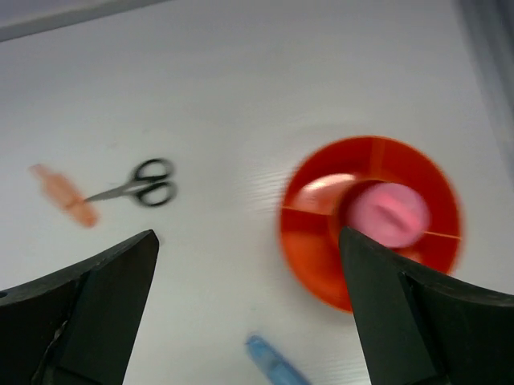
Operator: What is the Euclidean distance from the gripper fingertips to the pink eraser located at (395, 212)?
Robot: 104 millimetres.
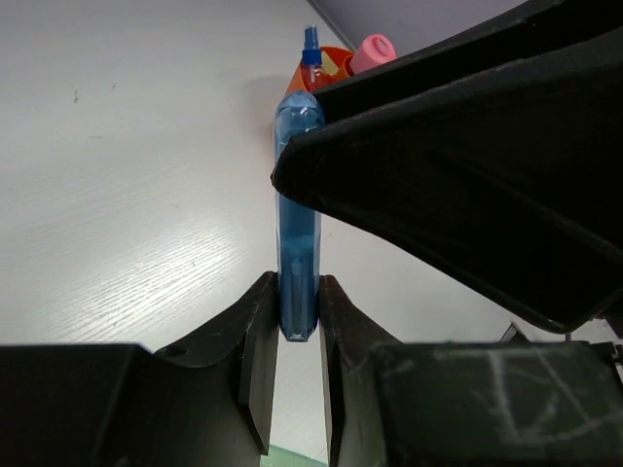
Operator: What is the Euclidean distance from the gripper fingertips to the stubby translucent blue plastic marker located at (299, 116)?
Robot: 71 millimetres.
